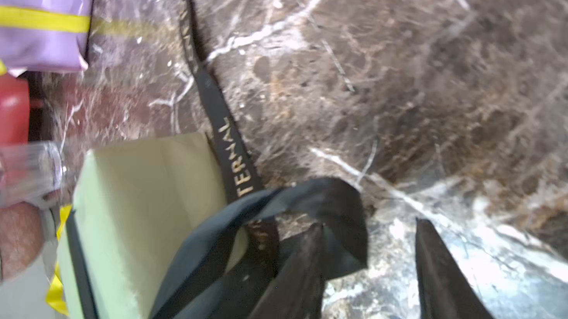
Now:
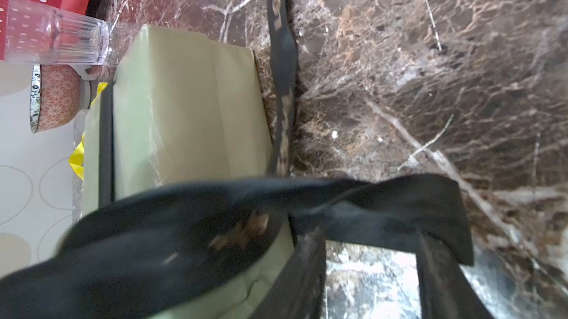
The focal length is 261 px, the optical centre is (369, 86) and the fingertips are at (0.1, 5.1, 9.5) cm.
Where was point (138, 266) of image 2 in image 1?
out of view
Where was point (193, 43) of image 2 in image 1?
[141, 149]
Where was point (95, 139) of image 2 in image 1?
[69, 269]
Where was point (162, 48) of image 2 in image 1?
[110, 167]
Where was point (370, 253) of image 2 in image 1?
[349, 278]
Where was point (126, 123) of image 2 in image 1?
[93, 248]
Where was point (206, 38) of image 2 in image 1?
[155, 138]
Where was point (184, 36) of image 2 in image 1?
[131, 147]
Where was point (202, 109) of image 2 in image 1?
[168, 206]
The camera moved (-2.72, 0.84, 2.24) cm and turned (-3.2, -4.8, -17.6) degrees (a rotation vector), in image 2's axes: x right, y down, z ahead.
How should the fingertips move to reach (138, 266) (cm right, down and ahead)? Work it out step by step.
In image 1: out of view, so can't triangulate
Estimated depth ≈ 9.3 cm
Right of the camera ≈ -8.3 cm
Down from the camera ≈ 6.0 cm
From the fingertips = (right, down, depth) - fingertips = (-8.3, 6.0, 9.3) - (0.1, 5.1, 9.5) = (-8.4, 0.9, -0.2) cm
Between the fingers? no
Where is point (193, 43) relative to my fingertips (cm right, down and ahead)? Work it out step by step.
In image 1: (141, 149)
Lens distortion: small, but non-square pixels can throw off triangulation
Estimated depth ≈ 15.4 cm
Right of the camera ≈ -10.4 cm
Down from the camera ≈ -2.3 cm
From the fingertips = (right, down, depth) - fingertips = (-10.4, -2.3, 15.4) - (0.1, 5.1, 9.5) = (-10.5, -7.4, 5.9) cm
Between the fingers? no
